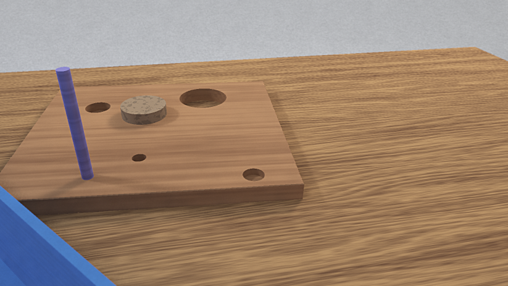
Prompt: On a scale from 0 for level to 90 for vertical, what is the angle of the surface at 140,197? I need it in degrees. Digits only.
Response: 90

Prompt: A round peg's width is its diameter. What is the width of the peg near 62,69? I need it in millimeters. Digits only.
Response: 7

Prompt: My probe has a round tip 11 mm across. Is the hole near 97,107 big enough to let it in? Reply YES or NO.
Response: YES.

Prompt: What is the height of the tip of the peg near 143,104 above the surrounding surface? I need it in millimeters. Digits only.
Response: 9

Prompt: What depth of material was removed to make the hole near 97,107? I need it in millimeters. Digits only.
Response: 7

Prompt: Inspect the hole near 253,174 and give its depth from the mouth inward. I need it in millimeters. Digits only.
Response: 5

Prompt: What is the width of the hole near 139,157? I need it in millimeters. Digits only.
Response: 10

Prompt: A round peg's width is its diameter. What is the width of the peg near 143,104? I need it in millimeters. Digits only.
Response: 35

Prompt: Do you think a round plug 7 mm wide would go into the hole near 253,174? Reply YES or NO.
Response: YES.

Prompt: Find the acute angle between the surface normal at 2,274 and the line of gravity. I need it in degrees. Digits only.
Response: 0

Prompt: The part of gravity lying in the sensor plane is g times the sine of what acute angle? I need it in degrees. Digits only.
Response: 59

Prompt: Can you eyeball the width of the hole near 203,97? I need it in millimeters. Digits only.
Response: 41

